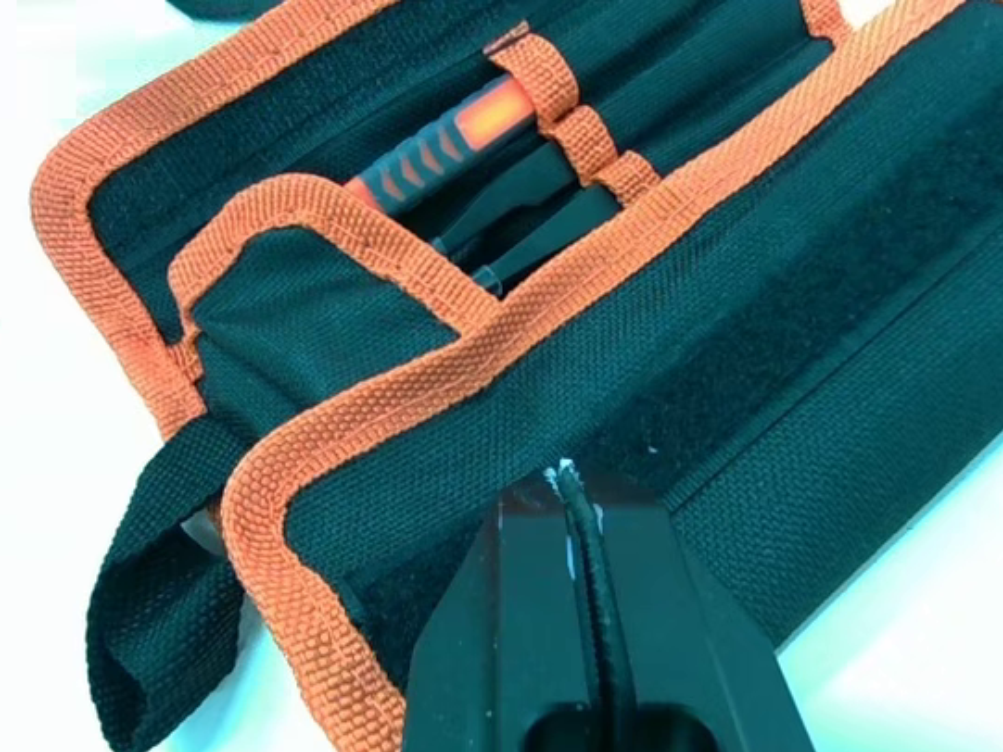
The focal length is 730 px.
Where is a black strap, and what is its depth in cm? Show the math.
Location: (164, 615)
Edge pixels: (161, 738), (169, 442)
Size in the image = sqrt((169 - 161)**2 + (738 - 442)**2) = 296 px
Real size ~ 4.5 cm
Distance from the camera = focal length * real size / size in the image = 730 * 4.5 / 296 = 11.1 cm
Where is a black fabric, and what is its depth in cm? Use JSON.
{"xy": [696, 362], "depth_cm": 10.9}
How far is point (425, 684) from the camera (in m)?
0.06
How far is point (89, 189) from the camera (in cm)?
12.8
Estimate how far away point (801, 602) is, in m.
0.10
